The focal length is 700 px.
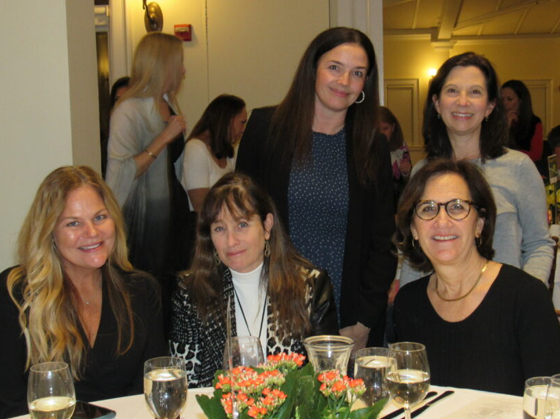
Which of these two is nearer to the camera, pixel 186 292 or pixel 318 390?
pixel 318 390

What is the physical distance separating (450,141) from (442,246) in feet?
2.27

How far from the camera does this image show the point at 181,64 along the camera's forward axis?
324 centimetres

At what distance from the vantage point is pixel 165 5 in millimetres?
6123

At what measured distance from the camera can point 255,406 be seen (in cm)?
103

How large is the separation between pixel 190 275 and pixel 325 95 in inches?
30.7

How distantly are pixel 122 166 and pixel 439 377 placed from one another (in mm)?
1692

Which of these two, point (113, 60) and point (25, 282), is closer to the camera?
point (25, 282)

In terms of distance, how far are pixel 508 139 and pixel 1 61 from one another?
1934 millimetres

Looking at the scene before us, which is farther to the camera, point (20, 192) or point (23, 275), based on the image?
point (20, 192)

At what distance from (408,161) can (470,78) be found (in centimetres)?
372

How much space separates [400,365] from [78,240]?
107 cm

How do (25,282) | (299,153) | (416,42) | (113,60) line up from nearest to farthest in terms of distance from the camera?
(25,282) < (299,153) < (113,60) < (416,42)

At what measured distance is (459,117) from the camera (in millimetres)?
2443

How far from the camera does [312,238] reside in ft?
8.35

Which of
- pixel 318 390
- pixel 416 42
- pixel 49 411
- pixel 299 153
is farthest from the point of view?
pixel 416 42

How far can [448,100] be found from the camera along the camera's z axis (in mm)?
2469

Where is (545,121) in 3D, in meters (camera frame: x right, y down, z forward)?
(6.02, -1.99, 15.75)

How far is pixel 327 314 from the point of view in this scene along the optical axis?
88.6 inches

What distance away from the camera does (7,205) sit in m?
2.69

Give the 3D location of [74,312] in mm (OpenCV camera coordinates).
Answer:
(-602, 304, 2057)

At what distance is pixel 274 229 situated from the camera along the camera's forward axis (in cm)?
233

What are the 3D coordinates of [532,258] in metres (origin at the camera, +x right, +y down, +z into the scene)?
(0.89, 0.17, 2.44)
